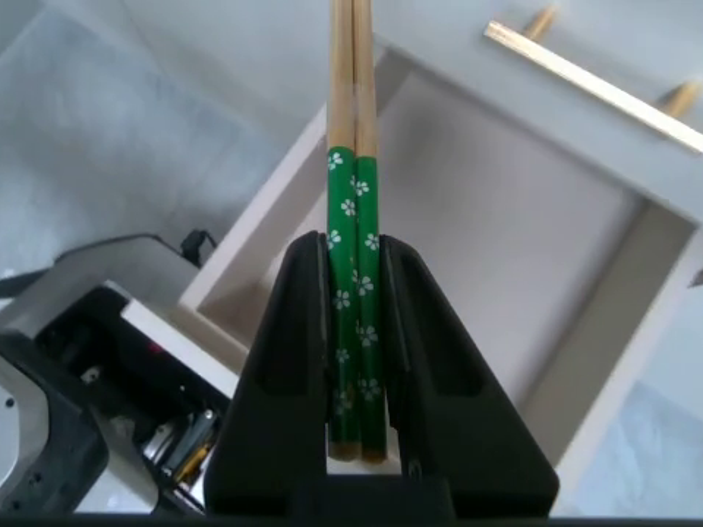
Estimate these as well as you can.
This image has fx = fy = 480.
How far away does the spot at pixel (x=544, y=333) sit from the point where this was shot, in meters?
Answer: 0.594 meters.
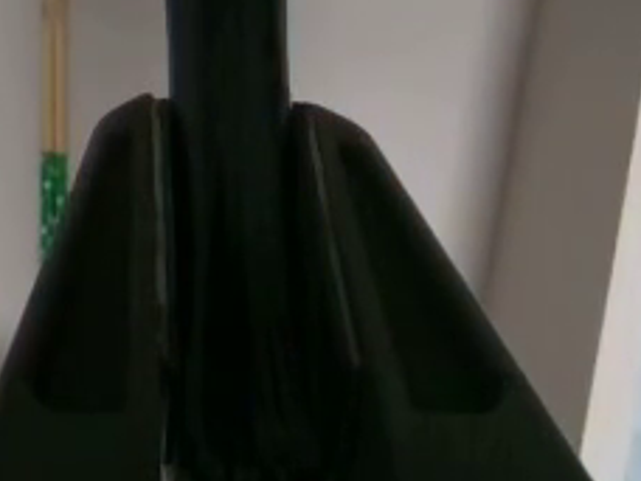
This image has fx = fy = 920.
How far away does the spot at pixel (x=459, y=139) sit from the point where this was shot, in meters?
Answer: 0.548 meters.
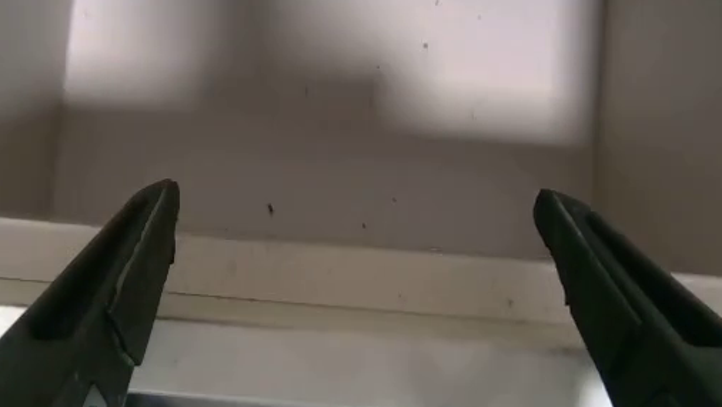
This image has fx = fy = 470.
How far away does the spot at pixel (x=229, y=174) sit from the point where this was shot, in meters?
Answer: 0.299 meters.
